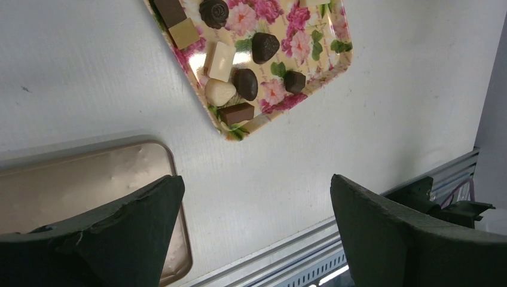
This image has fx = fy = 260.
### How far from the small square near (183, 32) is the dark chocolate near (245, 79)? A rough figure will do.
They're about 75 mm apart.

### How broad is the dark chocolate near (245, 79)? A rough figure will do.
roughly 25 mm

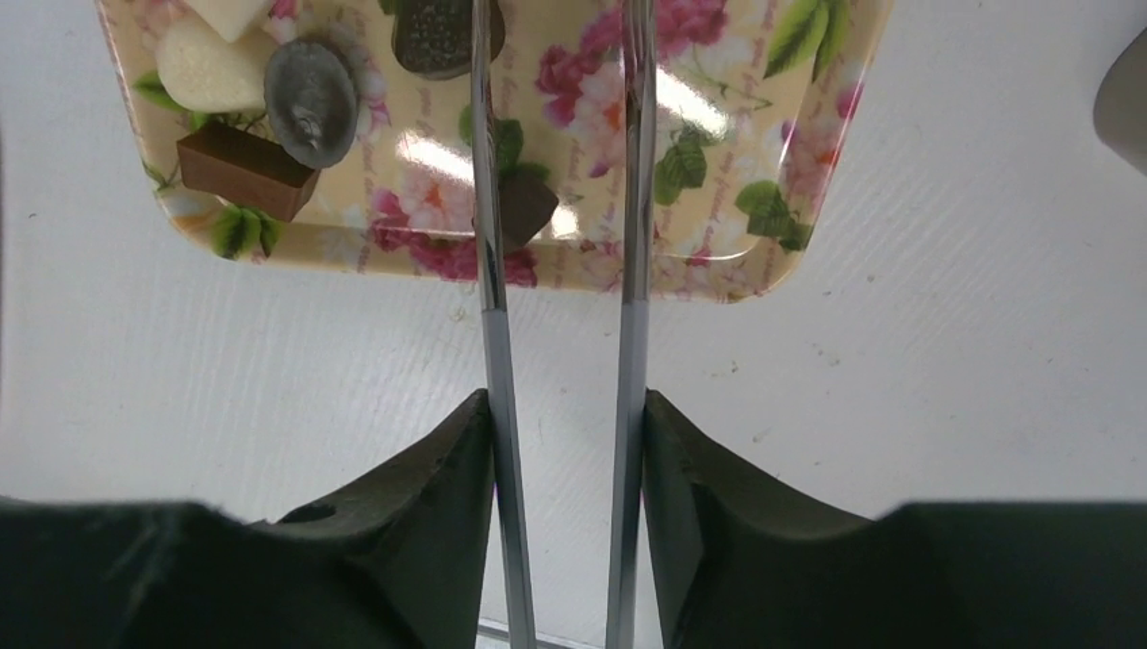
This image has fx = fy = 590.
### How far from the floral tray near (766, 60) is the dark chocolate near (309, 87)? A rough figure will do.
They're about 134 mm apart.

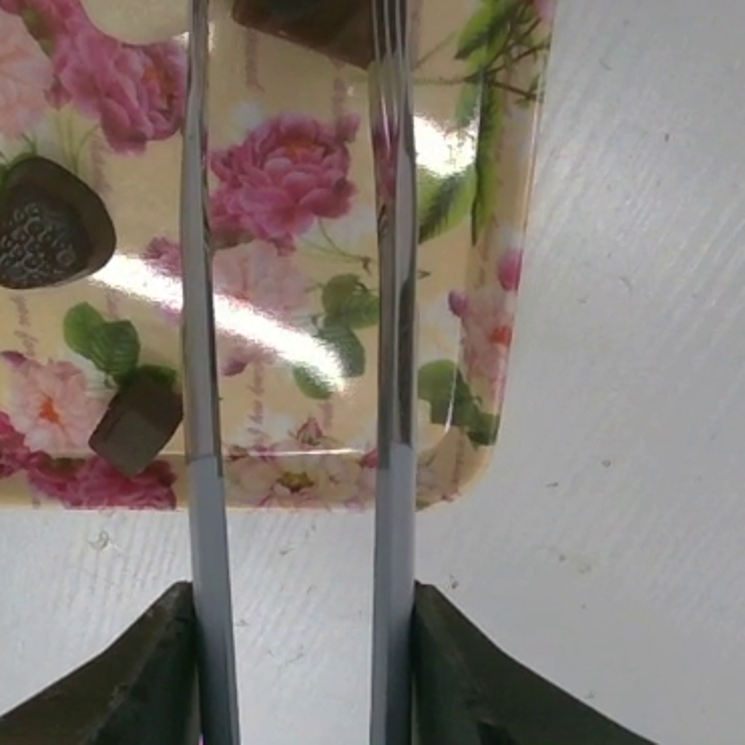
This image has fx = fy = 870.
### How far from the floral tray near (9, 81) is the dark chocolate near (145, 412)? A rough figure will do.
They're about 85 mm apart.

